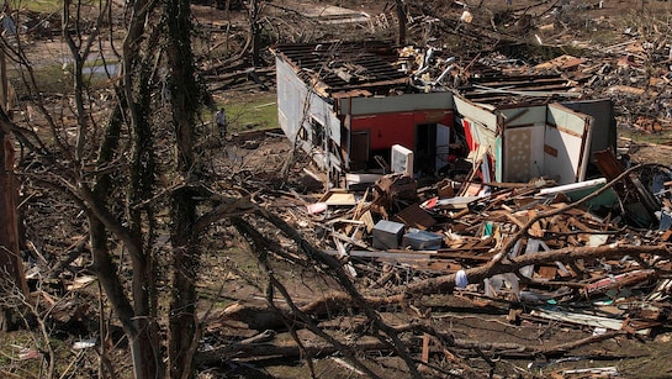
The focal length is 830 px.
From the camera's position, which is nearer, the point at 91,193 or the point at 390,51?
the point at 91,193

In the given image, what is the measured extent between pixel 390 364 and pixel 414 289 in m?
1.55

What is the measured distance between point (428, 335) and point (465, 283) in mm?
1191

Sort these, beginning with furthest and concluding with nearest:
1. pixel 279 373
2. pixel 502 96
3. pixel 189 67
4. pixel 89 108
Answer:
pixel 502 96
pixel 279 373
pixel 89 108
pixel 189 67

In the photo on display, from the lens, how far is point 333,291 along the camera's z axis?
10.7m

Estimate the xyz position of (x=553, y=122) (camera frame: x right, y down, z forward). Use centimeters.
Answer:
(386, -118, 1448)

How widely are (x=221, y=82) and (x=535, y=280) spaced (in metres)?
17.1

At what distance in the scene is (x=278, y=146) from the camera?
20187 mm

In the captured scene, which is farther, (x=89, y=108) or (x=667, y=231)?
(x=667, y=231)

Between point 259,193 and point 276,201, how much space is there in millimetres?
1446

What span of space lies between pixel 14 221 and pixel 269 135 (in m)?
10.0

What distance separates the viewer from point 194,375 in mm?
7656

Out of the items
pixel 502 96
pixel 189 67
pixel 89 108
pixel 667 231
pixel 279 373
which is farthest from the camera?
pixel 502 96

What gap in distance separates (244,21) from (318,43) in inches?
426

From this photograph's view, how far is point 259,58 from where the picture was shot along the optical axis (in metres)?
28.1

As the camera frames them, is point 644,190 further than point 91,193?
Yes

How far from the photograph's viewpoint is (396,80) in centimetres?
1708

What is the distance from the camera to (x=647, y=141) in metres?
19.5

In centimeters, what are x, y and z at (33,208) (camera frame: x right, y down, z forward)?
(-485, 27, 1511)

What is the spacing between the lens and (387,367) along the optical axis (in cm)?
996

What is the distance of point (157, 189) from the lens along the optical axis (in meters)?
6.90

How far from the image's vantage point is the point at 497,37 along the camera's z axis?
91.5ft

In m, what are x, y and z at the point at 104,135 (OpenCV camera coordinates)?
(-1.73, -0.43, 6.89)
